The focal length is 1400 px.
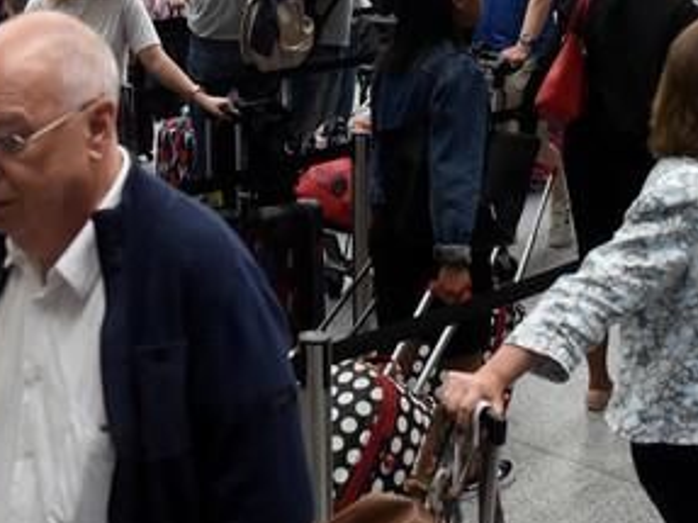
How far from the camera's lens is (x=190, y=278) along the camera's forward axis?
1854 mm

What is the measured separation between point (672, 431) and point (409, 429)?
0.83 m

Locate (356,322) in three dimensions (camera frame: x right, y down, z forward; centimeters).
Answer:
(3, 22, 510)

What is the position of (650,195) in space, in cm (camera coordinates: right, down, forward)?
(54, -12, 250)

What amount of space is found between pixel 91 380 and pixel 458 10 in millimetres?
2290

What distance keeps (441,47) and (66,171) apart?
219 cm

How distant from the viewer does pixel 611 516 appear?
165 inches

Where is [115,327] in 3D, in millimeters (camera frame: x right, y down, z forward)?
(-301, 84, 1837)

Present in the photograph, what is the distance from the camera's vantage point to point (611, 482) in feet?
14.5

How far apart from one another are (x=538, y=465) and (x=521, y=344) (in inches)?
86.2

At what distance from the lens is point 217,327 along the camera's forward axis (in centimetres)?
186

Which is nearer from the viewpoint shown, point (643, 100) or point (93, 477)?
point (93, 477)

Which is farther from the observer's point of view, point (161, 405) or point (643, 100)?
point (643, 100)

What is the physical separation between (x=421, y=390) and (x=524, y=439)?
1.40 metres

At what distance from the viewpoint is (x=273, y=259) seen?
14.7 ft

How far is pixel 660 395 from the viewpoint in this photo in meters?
2.55

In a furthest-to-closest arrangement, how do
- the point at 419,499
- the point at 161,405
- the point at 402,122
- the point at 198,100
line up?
the point at 198,100 → the point at 402,122 → the point at 419,499 → the point at 161,405

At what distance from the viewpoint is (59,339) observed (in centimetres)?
192

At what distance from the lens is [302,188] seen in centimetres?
633

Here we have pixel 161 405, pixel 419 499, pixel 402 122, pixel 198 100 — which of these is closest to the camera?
pixel 161 405

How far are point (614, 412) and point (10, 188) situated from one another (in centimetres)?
125

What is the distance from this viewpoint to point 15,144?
1.87 meters
